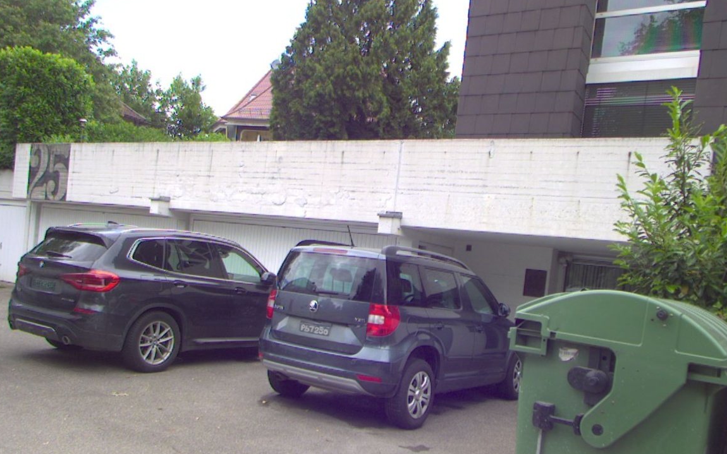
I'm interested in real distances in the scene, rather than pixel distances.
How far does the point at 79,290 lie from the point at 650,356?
19.0 feet

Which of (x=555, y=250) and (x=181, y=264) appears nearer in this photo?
(x=181, y=264)

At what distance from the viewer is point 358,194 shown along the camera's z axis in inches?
412

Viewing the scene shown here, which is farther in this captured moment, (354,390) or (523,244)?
(523,244)

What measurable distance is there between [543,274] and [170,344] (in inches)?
257

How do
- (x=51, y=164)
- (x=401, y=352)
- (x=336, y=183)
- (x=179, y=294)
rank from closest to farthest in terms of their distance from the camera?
(x=401, y=352)
(x=179, y=294)
(x=336, y=183)
(x=51, y=164)

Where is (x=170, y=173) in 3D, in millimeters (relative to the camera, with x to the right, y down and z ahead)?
(-3908, -1017, 12858)

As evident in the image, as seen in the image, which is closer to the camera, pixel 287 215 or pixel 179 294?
pixel 179 294

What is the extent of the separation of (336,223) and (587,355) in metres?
8.15

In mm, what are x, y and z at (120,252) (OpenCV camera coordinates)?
(-2716, 280, 7004)

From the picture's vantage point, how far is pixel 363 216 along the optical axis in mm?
10345

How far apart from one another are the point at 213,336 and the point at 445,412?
313 centimetres

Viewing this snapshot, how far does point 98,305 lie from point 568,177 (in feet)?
20.2

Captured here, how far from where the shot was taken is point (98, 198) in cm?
1406

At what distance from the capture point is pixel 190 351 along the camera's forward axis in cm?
770

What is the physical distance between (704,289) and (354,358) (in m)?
2.86

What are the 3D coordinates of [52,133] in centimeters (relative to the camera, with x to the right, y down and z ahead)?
(-792, -225, 1630)

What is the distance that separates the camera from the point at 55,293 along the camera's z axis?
678 cm

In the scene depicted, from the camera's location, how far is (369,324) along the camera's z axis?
552 cm

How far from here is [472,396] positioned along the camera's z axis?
25.9 ft

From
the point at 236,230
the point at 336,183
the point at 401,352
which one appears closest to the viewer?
the point at 401,352

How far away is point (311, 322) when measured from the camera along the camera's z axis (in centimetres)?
596

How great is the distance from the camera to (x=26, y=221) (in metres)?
16.3
